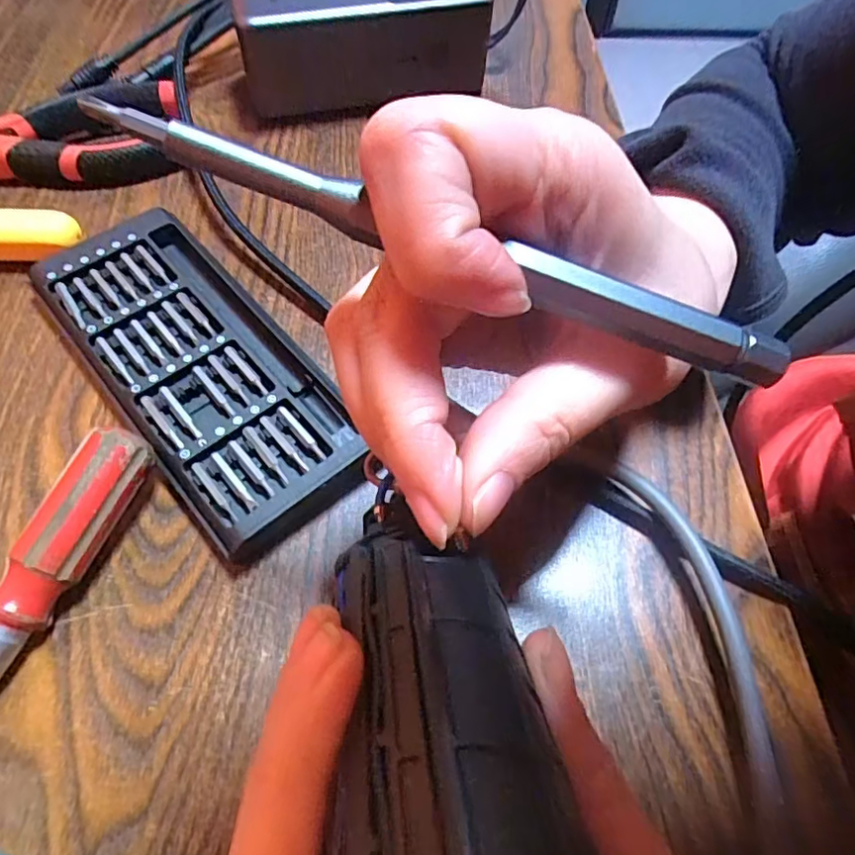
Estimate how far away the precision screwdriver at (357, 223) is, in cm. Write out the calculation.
Edges: (80, 104), (782, 372)
True span across the line of sight: about 14.0 cm
Span in pixels = sqrt((782 - 80)^2 + (372 - 104)^2) = 751 px
Focal length: about 590 px
Distance from the camera = focal length * true span / span in pixels = 590 * 14.0 / 751 = 11.0 cm
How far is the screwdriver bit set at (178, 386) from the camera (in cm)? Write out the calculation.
Edges: (102, 232), (310, 520)
True span across the line of sight: about 13.7 cm
Span in pixels = sqrt((310 - 102)^2 + (520 - 232)^2) = 355 px
Distance from the camera = focal length * true span / span in pixels = 590 * 13.7 / 355 = 22.8 cm
